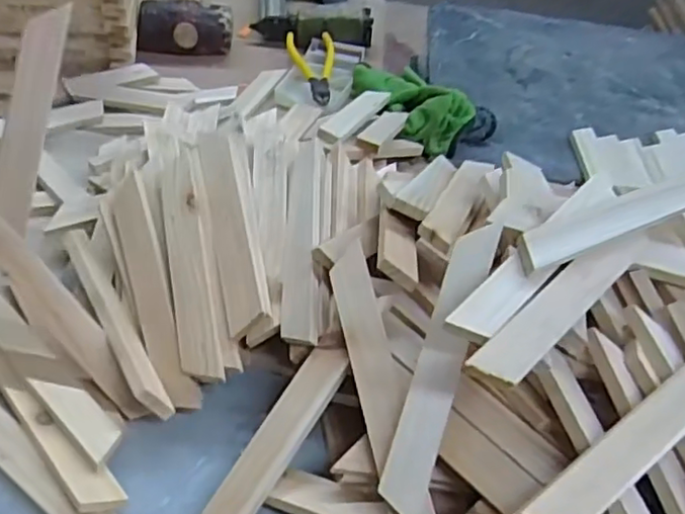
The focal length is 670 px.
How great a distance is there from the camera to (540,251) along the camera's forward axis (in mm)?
421

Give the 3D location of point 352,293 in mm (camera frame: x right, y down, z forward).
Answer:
(6, 24, 436)

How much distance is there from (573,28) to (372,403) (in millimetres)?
750

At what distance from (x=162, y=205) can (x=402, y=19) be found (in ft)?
1.952

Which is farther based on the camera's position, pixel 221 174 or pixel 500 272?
pixel 221 174

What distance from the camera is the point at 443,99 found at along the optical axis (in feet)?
2.312

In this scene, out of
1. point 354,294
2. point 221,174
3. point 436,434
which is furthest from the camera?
point 221,174

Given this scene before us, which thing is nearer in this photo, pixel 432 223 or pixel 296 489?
pixel 296 489

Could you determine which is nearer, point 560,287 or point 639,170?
point 560,287

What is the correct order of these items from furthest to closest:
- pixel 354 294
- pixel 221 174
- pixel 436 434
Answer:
pixel 221 174 → pixel 354 294 → pixel 436 434

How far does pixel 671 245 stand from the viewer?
1.534 feet

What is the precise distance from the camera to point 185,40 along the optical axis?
792 millimetres

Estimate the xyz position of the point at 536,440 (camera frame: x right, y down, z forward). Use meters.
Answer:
(0.113, 0.107, 0.396)

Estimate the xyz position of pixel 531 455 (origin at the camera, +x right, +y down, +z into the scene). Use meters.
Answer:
(0.108, 0.114, 0.392)

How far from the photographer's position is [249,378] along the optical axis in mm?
482

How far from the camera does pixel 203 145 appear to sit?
0.529m

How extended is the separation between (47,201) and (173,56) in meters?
0.308

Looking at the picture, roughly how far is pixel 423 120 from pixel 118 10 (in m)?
0.342

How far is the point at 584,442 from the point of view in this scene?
1.247ft

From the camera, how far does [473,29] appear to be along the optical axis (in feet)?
3.032

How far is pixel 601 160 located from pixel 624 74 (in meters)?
0.239

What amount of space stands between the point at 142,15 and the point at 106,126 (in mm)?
163

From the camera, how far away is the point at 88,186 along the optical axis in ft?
1.949
